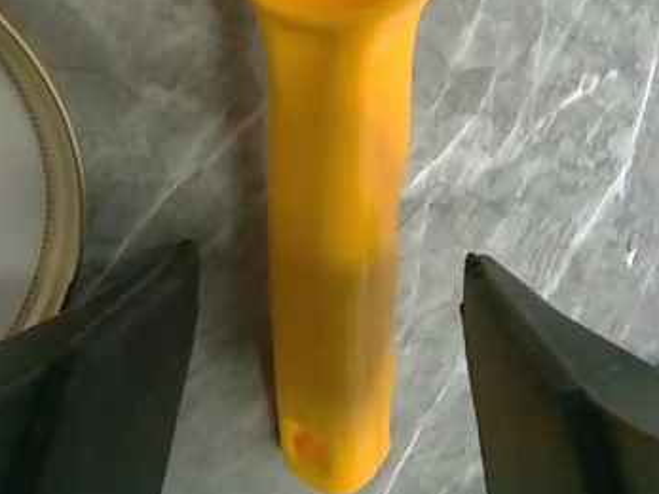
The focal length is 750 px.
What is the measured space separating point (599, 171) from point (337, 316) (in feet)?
0.552

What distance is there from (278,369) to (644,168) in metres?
0.209

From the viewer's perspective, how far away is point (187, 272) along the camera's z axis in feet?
0.474

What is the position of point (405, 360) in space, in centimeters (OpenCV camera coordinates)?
(2.2, 3.2, 21.8)

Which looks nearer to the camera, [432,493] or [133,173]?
[133,173]

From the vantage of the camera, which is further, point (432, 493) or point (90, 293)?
point (432, 493)

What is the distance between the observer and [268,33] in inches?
5.07

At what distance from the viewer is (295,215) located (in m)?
0.141

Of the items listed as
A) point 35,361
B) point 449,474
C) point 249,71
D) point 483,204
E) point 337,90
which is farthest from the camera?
point 449,474

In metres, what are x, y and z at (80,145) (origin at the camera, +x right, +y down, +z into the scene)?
(-0.044, -0.018, 0.133)

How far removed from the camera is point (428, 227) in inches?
8.27

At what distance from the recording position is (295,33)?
0.124m

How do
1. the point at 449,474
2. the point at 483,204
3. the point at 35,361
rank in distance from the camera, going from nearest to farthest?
the point at 35,361 < the point at 483,204 < the point at 449,474

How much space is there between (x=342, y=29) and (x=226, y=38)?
38 millimetres

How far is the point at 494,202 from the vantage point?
231mm

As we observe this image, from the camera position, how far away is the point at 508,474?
10.5cm

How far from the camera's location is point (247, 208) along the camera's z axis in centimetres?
16.3

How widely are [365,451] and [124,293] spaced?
0.077 metres

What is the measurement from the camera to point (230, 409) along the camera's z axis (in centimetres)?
17.5

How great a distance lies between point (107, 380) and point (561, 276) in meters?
0.208

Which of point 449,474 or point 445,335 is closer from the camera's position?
point 445,335

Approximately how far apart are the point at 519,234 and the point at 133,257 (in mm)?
141

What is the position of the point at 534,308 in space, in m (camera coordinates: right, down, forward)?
(0.030, 0.009, 0.110)
